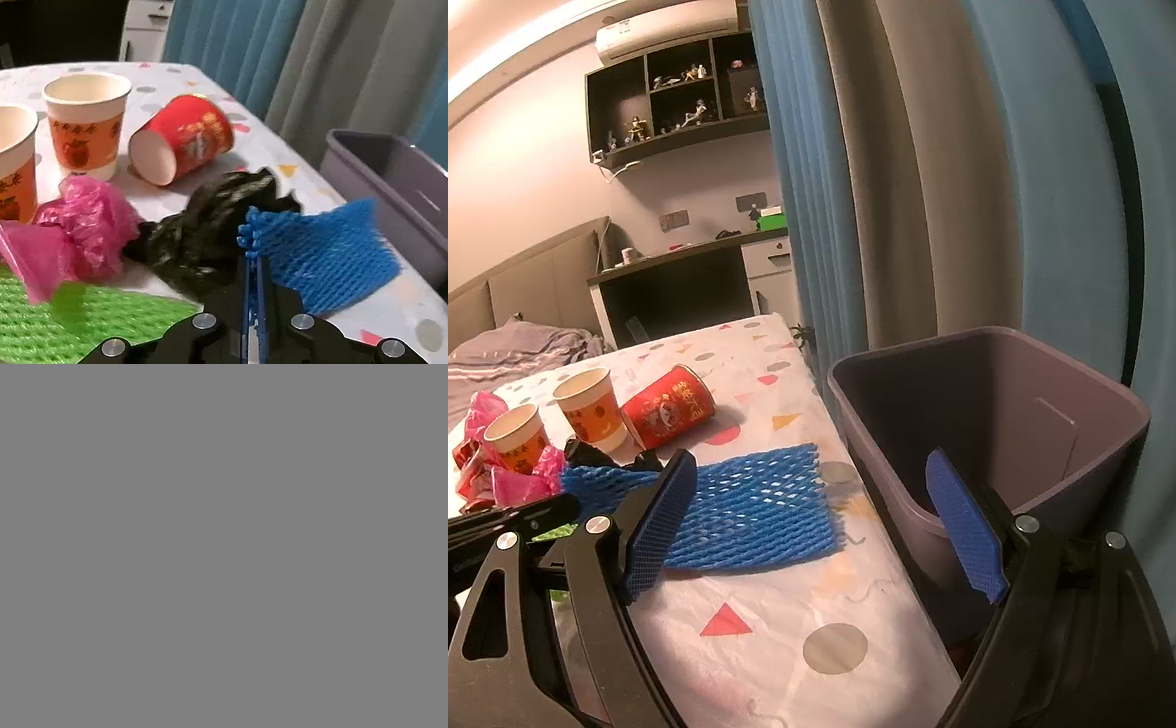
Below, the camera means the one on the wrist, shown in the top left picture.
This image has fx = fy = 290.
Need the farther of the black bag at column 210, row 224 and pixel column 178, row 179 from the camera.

pixel column 178, row 179

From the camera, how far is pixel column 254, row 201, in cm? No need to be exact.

13 cm

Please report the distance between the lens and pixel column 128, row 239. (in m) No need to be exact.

0.17 m

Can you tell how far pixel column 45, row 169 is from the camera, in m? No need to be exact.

0.23 m

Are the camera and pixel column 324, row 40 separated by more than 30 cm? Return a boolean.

true

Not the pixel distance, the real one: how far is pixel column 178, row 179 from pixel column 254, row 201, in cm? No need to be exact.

14 cm

